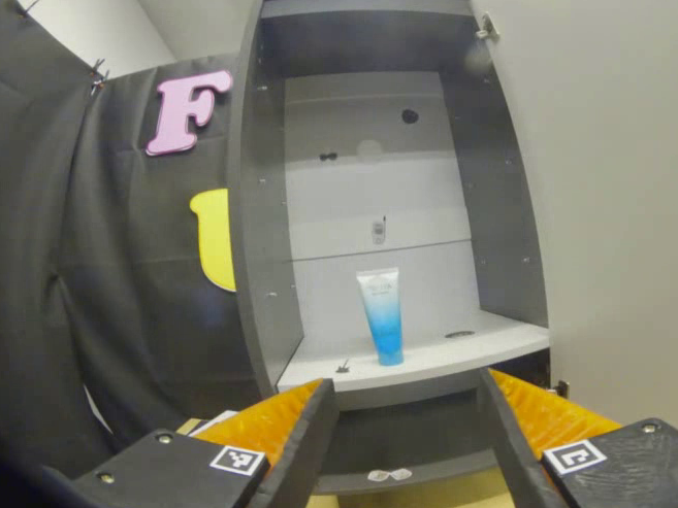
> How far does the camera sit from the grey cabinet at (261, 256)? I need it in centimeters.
44.3
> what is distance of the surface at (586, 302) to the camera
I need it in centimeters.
28.6
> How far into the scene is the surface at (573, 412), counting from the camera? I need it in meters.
0.086
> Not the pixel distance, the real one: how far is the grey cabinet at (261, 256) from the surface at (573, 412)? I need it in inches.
16.1
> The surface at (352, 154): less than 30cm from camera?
No
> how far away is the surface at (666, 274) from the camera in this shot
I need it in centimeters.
17.0
